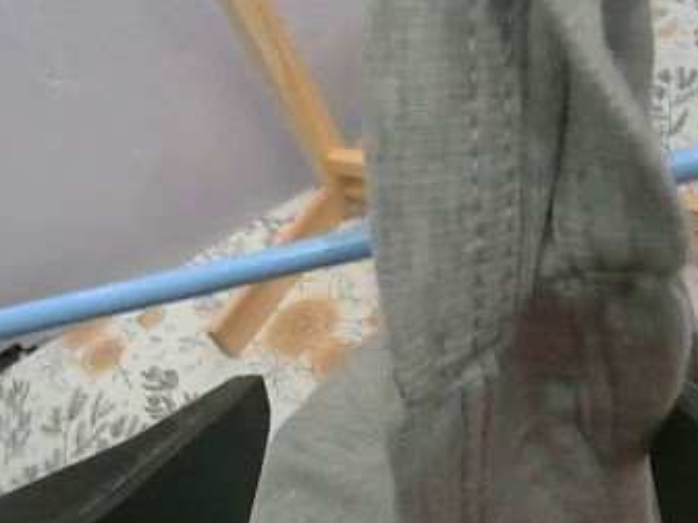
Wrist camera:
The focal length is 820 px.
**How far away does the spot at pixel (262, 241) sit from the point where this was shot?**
The spot at pixel (262, 241) sits 55.9 centimetres from the camera.

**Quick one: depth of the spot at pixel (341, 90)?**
The spot at pixel (341, 90) lies at roughly 61.6 centimetres from the camera.

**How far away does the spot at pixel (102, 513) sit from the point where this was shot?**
Seen from the camera, the spot at pixel (102, 513) lies at a depth of 8.7 centimetres.

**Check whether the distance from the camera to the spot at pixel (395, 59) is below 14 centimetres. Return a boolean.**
True

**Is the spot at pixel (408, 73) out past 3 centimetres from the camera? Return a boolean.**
True

